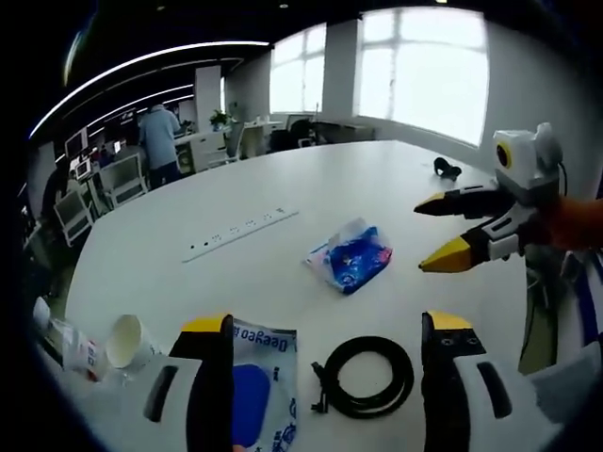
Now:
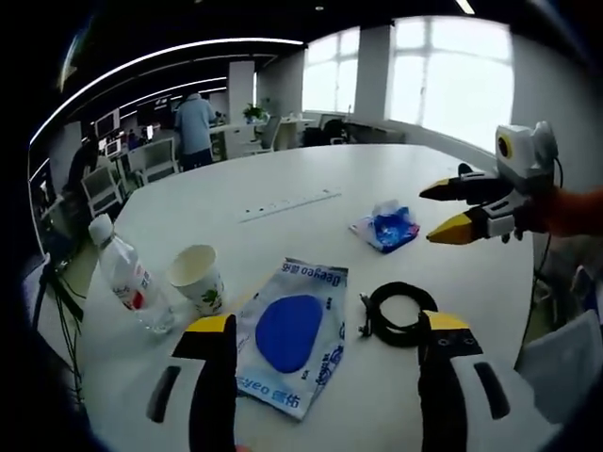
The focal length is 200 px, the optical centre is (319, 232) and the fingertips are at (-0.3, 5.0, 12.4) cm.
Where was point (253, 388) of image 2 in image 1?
out of view
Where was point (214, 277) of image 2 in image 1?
[146, 353]
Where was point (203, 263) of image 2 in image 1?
[133, 340]
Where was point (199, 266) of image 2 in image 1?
[130, 345]
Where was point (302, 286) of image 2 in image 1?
[244, 353]
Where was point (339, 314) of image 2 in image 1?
[288, 387]
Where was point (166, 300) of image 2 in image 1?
[115, 372]
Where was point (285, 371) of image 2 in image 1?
[238, 443]
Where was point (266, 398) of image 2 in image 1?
out of view
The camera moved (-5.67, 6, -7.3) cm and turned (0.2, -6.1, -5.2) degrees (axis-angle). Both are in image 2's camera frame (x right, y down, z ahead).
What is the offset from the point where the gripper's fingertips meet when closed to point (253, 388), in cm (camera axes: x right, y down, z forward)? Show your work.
Match in image 1: out of view, so can't triangulate
Estimated depth ~ 14.5 cm
Right of the camera ~ -6.6 cm
Down from the camera ~ 15.5 cm
From the fingertips = (right, down, depth) - fingertips = (-6.6, 15.5, 14.5) - (-0.3, 5.0, 12.4) = (-6.3, 10.5, 2.1) cm
Between the fingers? no
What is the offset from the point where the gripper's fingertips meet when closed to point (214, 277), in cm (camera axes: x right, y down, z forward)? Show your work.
Match in image 1: (146, 353)
Lens distortion: too large to triangulate
Estimated depth ~ 21.0 cm
Right of the camera ~ -12.6 cm
Down from the camera ~ 5.4 cm
From the fingertips = (right, down, depth) - fingertips = (-12.6, 5.4, 21.0) - (-0.3, 5.0, 12.4) = (-12.3, 0.4, 8.6) cm
Between the fingers? no
